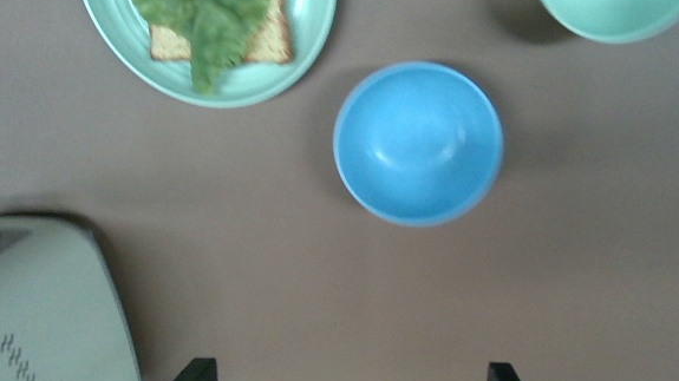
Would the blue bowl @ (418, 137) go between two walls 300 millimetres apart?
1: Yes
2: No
1
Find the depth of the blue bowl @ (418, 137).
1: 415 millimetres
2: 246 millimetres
1
